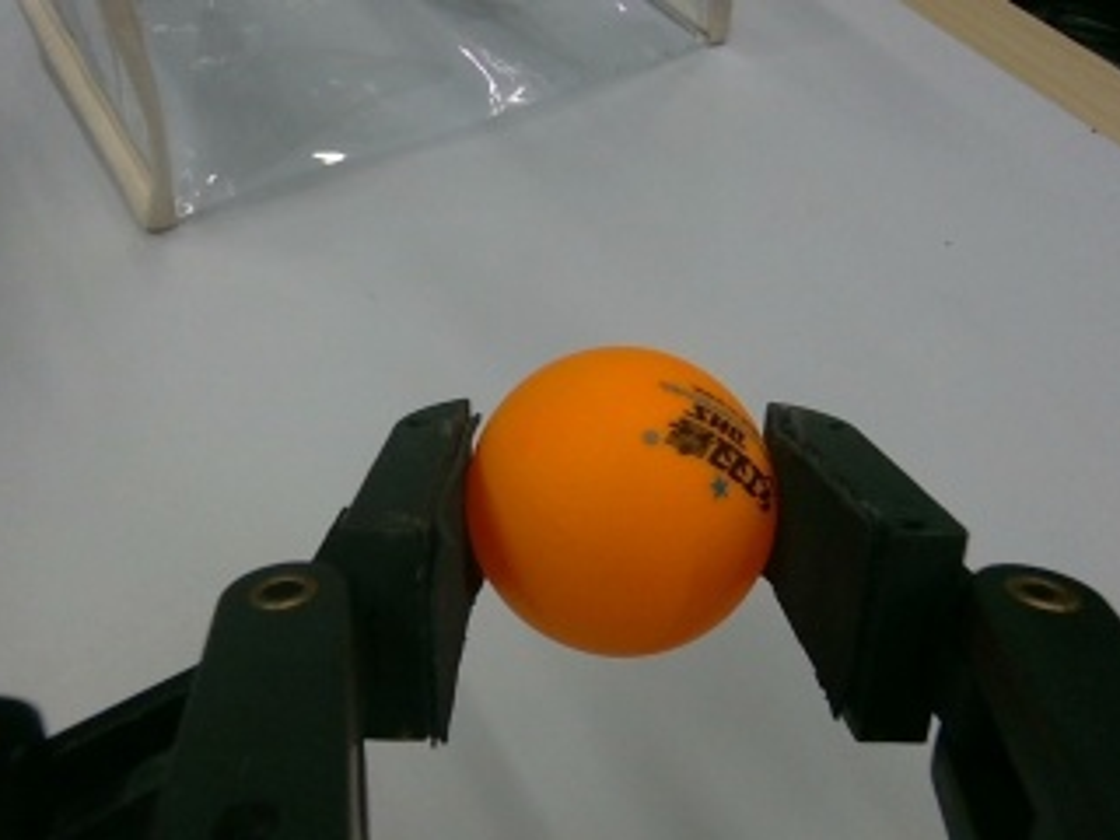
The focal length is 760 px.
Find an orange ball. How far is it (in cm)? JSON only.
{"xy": [621, 498], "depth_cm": 8.3}
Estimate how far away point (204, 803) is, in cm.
4.7
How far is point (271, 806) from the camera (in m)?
0.048
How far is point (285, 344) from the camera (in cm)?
22.5
